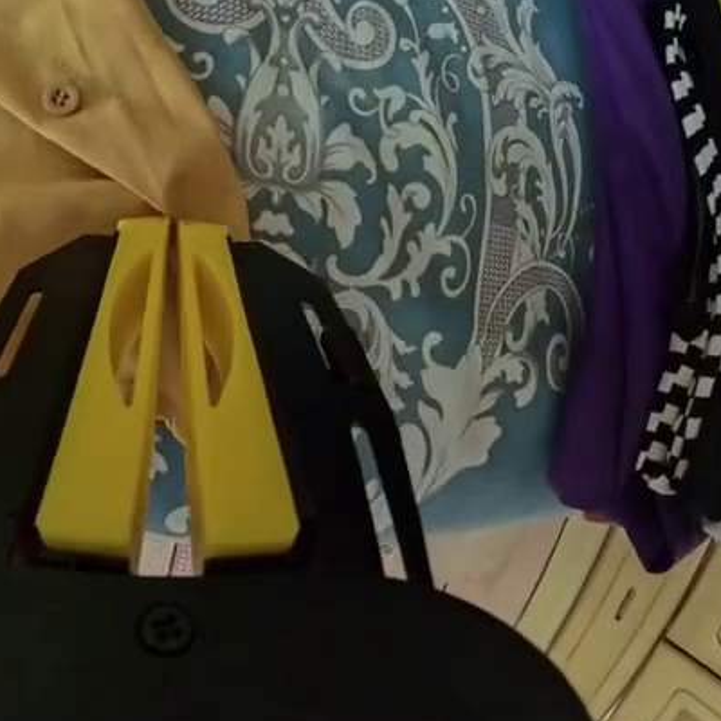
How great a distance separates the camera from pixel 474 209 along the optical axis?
27.4cm

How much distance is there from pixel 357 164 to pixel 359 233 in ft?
0.109

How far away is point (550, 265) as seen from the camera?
0.313 meters

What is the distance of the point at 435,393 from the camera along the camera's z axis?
286 mm

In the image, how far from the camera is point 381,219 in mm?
248

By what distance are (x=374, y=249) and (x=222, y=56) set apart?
118 mm

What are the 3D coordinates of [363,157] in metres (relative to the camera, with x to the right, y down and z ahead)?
(0.005, -0.097, 0.237)

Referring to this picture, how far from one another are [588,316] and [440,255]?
11.7 centimetres

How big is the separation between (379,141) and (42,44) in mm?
166

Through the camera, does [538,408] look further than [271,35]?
Yes

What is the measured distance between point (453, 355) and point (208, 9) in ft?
0.710

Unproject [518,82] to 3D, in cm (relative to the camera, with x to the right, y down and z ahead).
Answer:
(10.6, -15.5, 27.6)

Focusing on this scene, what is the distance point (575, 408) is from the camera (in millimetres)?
316

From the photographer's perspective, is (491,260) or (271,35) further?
(491,260)

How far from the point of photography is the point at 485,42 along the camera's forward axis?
0.260 m

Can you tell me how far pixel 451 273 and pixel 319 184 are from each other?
0.290 feet

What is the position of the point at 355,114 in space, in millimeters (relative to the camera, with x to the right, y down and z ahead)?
(3, -118, 231)

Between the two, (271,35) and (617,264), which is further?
(617,264)

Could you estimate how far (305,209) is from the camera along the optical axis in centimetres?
22.8

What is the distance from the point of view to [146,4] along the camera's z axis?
0.557ft

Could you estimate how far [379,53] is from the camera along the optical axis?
0.230 m
